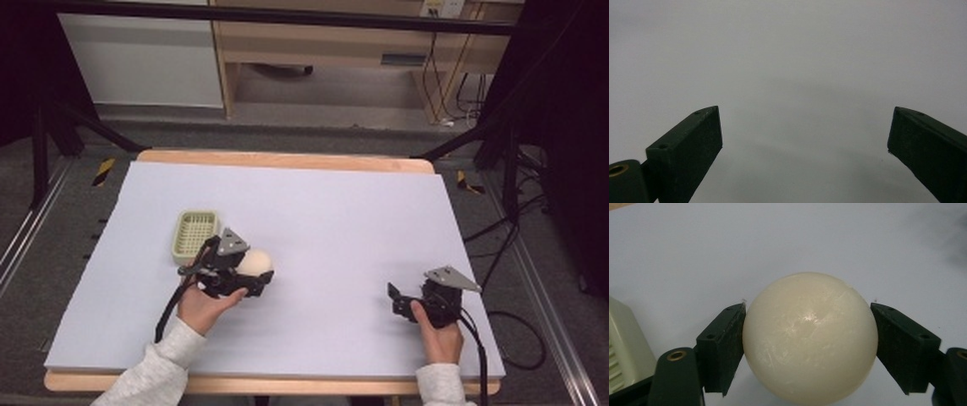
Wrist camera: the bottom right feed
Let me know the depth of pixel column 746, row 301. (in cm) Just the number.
18.8

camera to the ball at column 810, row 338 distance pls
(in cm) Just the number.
7.3

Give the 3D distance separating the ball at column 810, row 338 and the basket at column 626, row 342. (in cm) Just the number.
13.8

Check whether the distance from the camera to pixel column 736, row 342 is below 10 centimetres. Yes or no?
yes

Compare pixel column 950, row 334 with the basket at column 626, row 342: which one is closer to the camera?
basket at column 626, row 342

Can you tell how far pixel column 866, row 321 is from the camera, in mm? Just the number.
80

